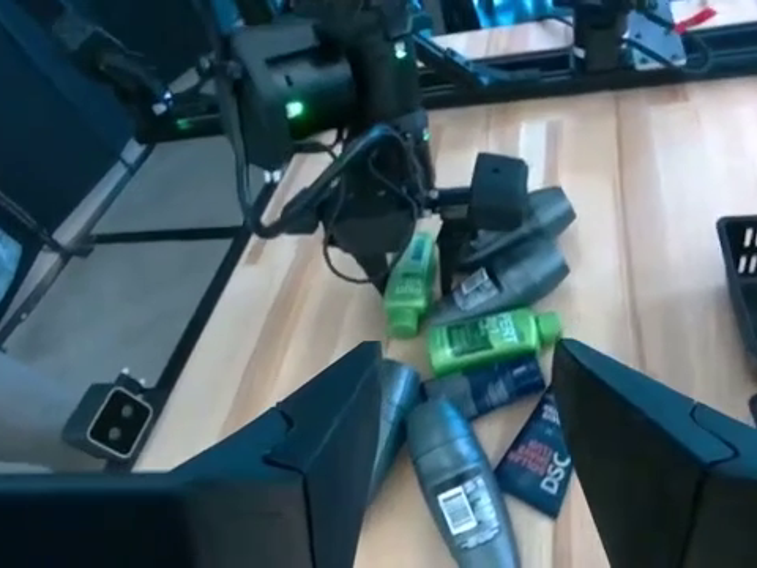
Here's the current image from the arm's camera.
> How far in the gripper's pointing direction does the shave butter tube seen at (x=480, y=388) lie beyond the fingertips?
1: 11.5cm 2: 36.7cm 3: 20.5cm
3
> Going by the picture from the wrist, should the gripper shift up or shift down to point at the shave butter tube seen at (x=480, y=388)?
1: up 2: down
2
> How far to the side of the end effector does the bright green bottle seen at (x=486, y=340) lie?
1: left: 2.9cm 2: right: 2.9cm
2
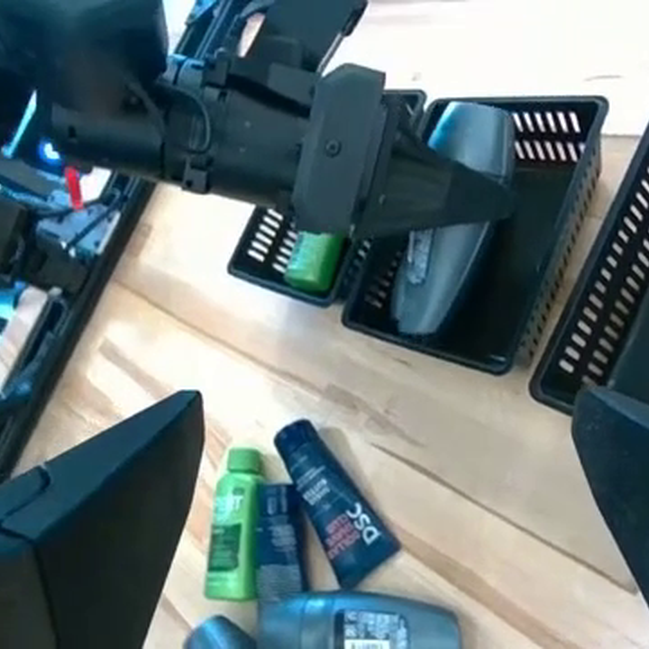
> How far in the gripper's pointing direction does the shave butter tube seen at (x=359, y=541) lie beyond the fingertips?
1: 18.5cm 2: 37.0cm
1
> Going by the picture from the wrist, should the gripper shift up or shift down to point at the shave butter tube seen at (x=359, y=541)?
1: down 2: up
1
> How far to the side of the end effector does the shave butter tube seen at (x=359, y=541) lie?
Left: 0.3cm.
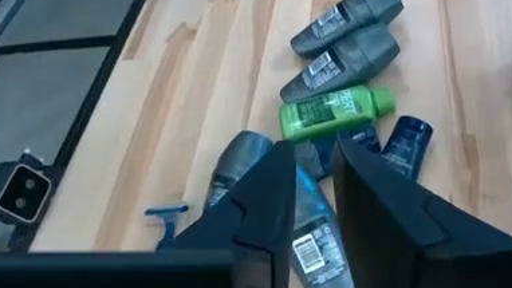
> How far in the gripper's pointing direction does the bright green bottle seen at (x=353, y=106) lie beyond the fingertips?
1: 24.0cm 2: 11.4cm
1
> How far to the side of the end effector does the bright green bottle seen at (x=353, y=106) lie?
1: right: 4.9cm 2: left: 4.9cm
1
